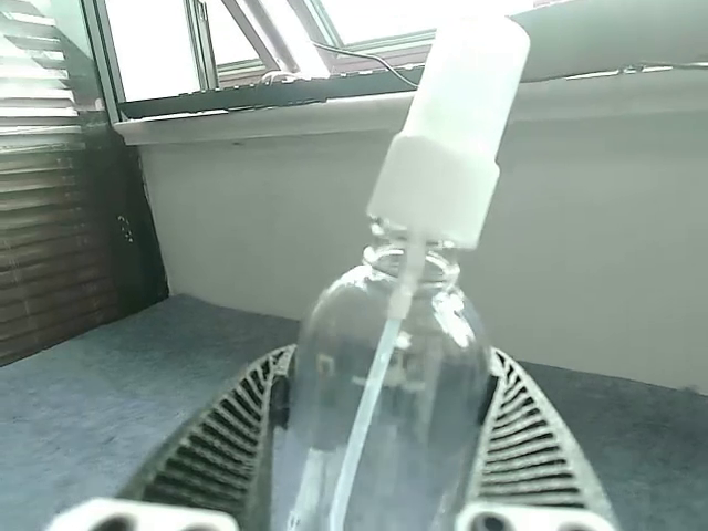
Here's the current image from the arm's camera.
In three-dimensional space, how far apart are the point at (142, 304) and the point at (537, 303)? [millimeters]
Around 565 mm.
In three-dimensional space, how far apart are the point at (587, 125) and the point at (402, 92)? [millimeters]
Around 162 mm.
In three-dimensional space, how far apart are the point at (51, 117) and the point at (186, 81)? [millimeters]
Around 169 mm.
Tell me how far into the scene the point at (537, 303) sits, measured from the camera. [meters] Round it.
The point at (537, 303) sits about 0.47 m away.
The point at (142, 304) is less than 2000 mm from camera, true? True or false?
true
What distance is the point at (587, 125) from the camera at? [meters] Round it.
The camera is 0.40 m from the point at (587, 125).
